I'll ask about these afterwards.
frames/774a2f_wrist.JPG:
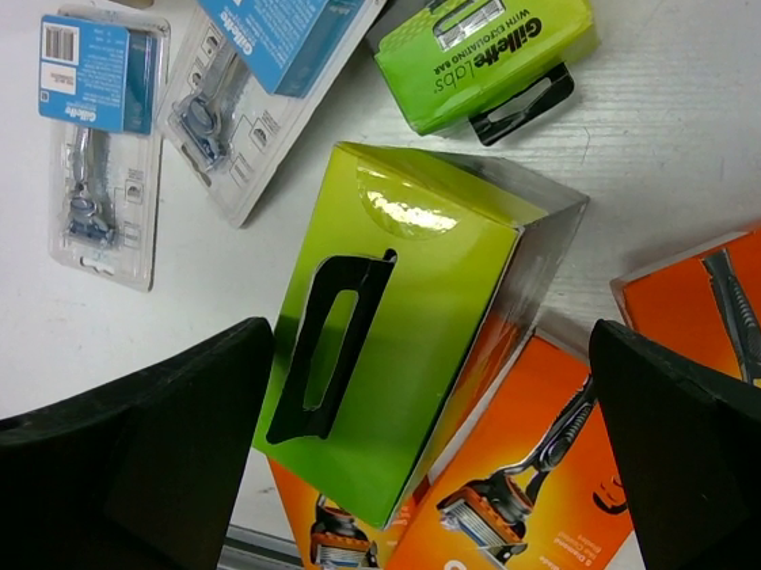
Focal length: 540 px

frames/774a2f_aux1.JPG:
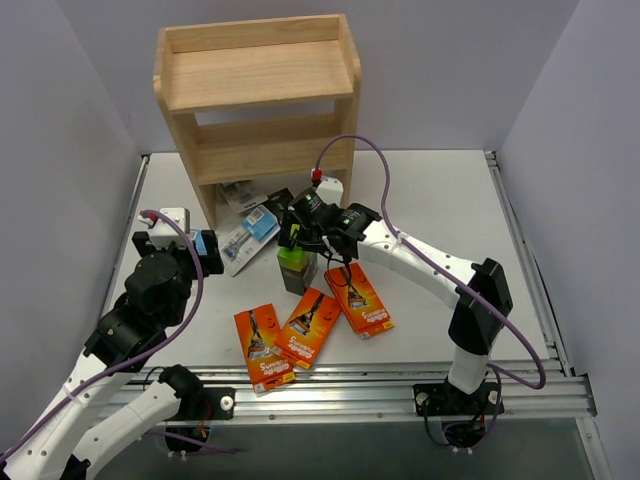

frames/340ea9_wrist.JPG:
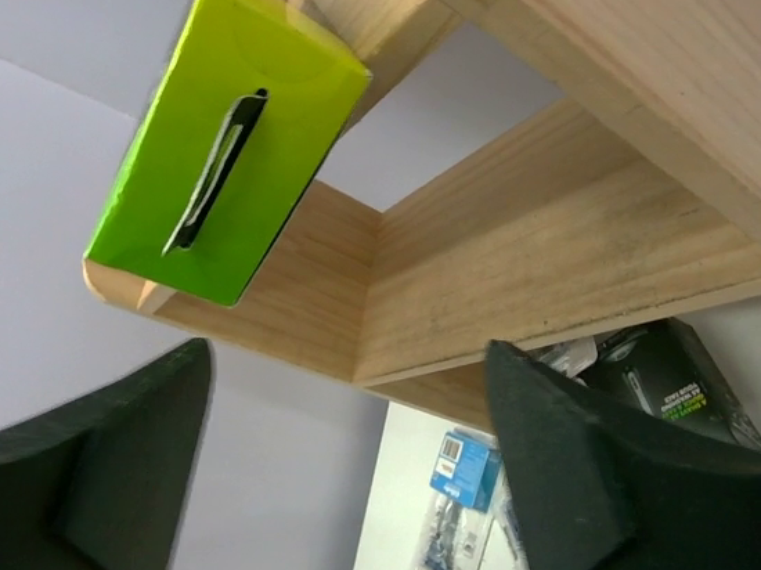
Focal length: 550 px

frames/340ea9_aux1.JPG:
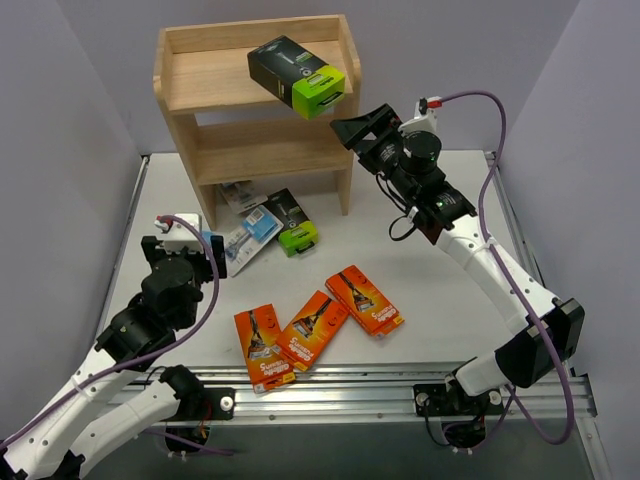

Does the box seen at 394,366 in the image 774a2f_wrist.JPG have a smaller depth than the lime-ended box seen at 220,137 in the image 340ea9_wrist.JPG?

yes

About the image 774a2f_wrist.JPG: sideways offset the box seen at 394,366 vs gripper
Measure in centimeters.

left: 0.7 cm

